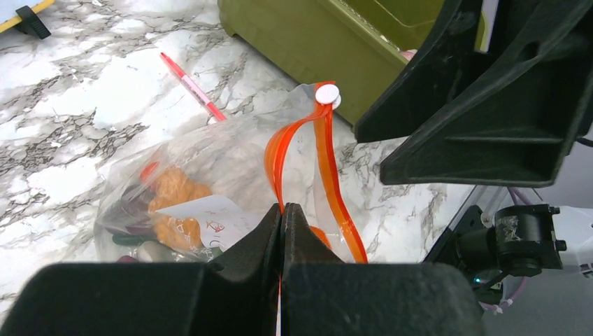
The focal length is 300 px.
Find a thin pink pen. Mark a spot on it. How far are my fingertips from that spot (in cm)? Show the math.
Where the fingertips would meet: at (284, 209), depth ≈ 14.9 cm
Thin pink pen: at (184, 77), depth ≈ 39.7 cm
Forward = object depth - fingertip depth = 39.7 - 14.9 = 24.8 cm
Right of the fingertips ≈ -14.4 cm
Down from the fingertips ≈ -14.3 cm
Total distance = √(forward² + right² + down²) = √(24.8² + (-14.4)² + (-14.3)²) = 32.0 cm
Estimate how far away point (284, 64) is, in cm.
44.5
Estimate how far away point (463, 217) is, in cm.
53.7
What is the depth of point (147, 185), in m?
0.31
